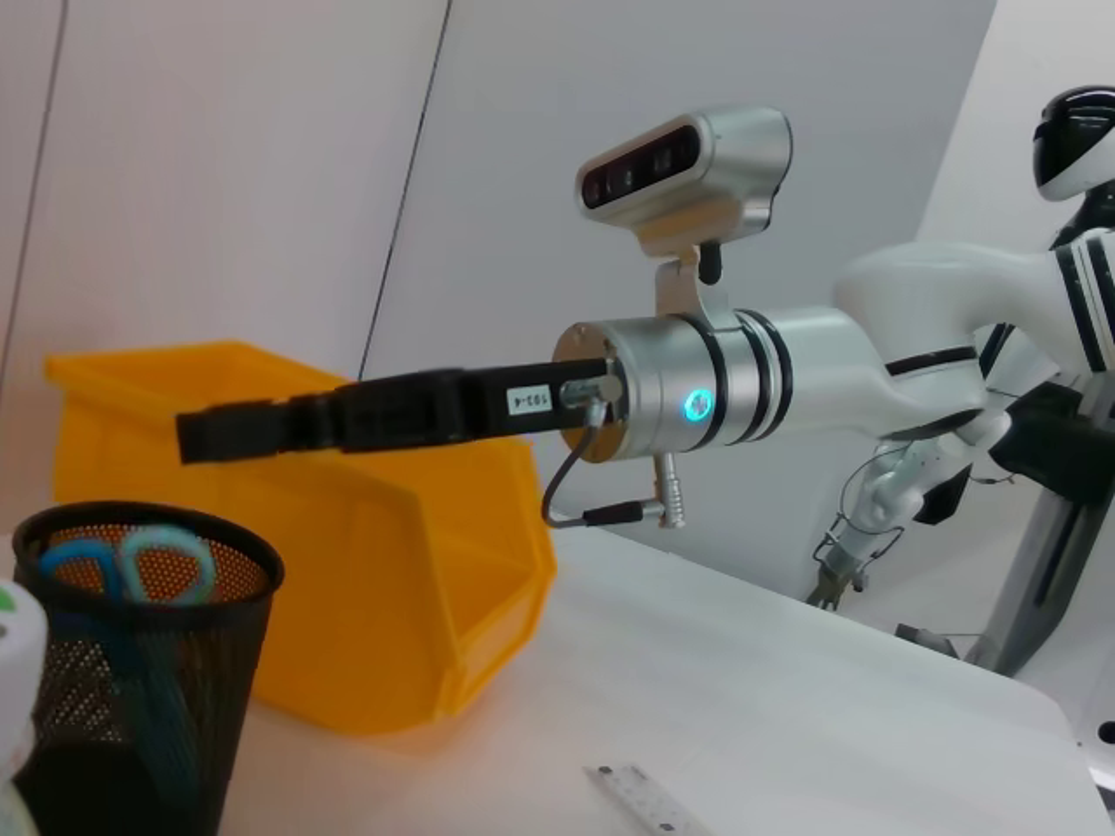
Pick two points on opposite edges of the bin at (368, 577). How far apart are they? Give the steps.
Real size ≈ 23.7 cm
Edge pixels: (57, 456), (535, 623)
Size in pixels = √((535 − 57)² + (623 − 456)²) = 506 px
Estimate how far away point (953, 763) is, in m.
0.62
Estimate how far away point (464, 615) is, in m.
0.56
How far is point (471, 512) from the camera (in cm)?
55.8
